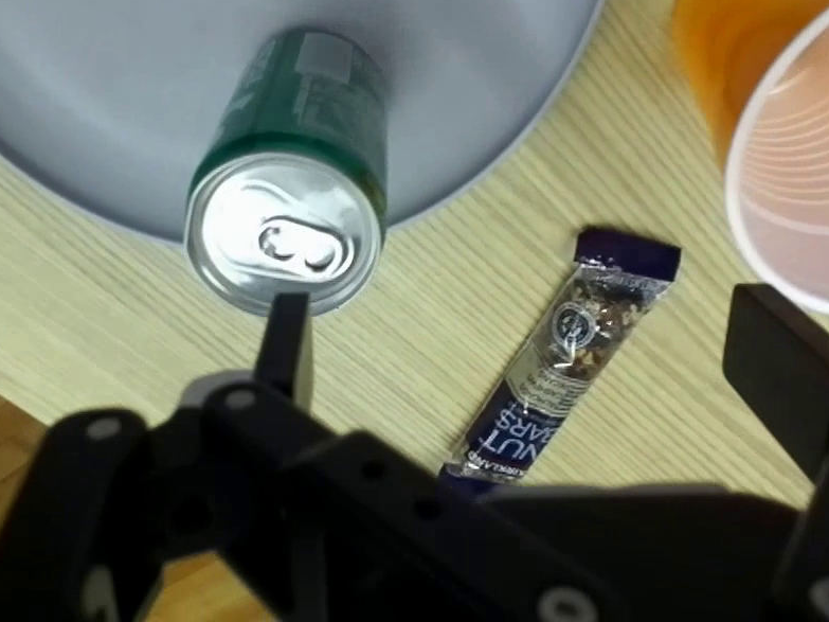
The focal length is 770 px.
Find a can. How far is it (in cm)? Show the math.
Pixel: (285, 228)
Endpoints: (196, 171), (384, 171)
Size in the image = 384 − 196 = 188 px
Physical size ≈ 5.1 cm
Distance from the camera = focal length × physical size / size in the image = 770 × 5.1 / 188 = 20.9 cm
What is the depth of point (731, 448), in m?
0.378
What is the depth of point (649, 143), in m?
0.302
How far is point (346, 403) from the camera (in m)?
0.380
